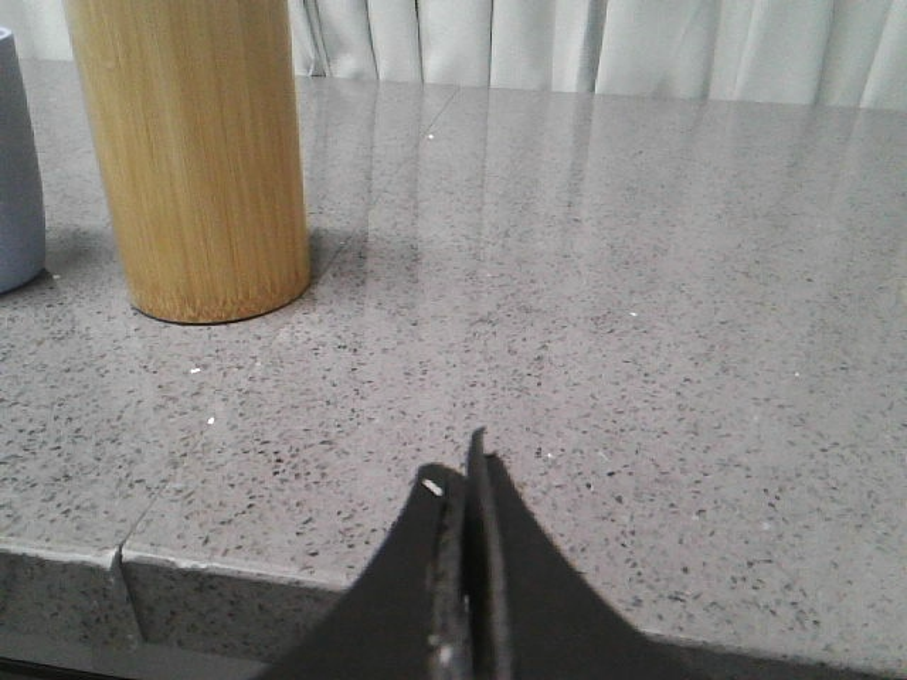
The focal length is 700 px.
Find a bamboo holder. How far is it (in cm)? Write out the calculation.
Position in the image: (187, 78)
Edges: (100, 164), (297, 147)
Size in the image = sqrt((297 - 100)^2 + (164 - 147)^2) = 198 px
Physical size ≈ 7.6 cm
Distance from the camera = focal length * physical size / size in the image = 700 * 7.6 / 198 = 26.9 cm
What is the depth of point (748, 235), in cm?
39.5
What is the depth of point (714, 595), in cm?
18.2
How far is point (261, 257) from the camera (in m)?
0.29
